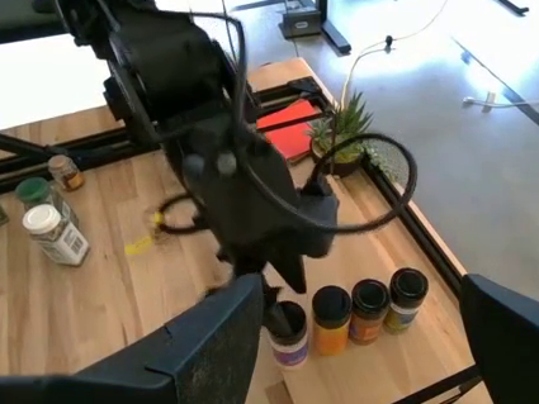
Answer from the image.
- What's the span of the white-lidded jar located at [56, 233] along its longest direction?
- 10.9 cm
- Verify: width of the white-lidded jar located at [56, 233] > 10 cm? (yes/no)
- No
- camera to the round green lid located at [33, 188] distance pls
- 61.2 cm
